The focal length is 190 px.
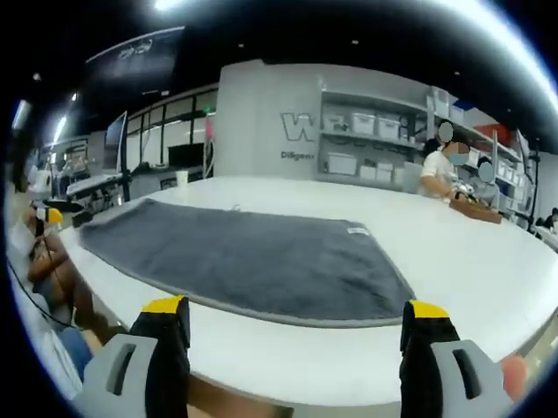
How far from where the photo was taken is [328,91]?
74.67 inches

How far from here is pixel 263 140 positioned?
2.818m

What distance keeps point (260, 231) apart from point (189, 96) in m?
4.220

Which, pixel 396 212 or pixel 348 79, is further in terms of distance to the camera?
pixel 348 79

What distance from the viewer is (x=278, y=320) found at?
17.1 centimetres

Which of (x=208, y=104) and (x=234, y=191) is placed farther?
(x=208, y=104)

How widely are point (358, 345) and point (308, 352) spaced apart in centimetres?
5.0

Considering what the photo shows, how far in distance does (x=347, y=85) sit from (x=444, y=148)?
1.981 metres

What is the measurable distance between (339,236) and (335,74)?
119.83 inches

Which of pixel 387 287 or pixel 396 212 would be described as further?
pixel 396 212

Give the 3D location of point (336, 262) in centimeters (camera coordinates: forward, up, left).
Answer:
(27.2, -8.2, -8.8)

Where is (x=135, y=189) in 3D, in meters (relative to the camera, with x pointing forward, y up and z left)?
(1.992, 0.287, 1.955)

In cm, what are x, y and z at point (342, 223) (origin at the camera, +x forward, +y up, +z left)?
(44.6, -3.5, -15.8)

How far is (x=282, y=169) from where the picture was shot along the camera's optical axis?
289.5 cm

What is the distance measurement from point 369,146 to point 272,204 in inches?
99.35

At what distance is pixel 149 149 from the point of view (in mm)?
3825

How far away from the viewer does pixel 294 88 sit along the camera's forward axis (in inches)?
99.06

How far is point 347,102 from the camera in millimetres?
2218

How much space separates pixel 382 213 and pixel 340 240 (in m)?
0.326

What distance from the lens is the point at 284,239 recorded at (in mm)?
347

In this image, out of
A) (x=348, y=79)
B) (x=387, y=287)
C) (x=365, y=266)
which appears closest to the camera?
(x=387, y=287)

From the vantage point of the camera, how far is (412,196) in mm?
970

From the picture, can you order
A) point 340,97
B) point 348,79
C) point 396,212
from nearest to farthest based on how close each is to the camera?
point 396,212 → point 340,97 → point 348,79
